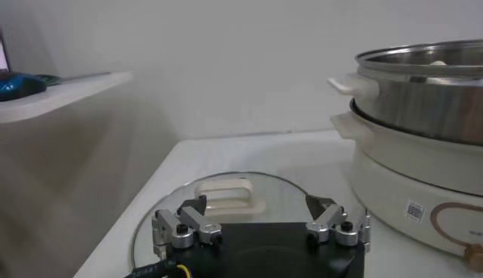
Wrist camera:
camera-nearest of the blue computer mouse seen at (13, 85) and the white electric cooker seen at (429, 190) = the white electric cooker
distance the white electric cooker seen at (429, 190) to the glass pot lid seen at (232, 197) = 24 cm
